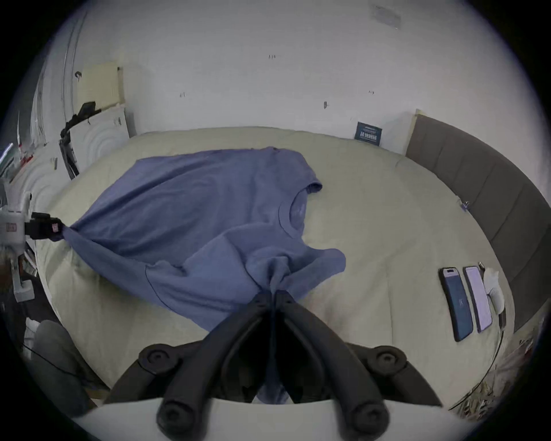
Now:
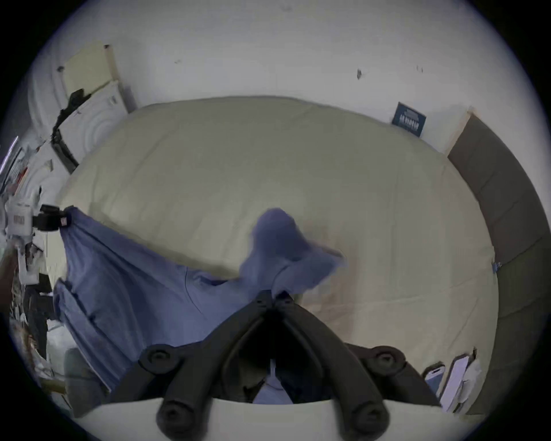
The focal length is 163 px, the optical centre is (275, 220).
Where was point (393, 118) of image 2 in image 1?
[355, 135]
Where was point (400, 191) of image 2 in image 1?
[362, 167]
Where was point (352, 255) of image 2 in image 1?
[335, 191]
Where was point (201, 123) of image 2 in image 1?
[207, 139]
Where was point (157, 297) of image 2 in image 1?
[188, 217]
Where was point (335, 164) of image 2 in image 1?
[312, 156]
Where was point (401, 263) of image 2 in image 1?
[372, 197]
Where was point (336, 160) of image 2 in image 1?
[313, 154]
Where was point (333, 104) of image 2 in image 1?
[306, 130]
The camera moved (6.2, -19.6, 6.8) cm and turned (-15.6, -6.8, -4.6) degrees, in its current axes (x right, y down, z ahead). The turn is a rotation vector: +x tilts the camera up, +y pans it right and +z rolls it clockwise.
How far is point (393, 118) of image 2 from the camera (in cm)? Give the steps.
Same point in image 1: (355, 135)
Lens distortion: too large to triangulate
Estimated depth ≈ 55.3 cm
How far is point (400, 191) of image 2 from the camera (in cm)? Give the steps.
Same point in image 1: (362, 167)
Lens distortion: too large to triangulate
Estimated depth ≈ 30.5 cm
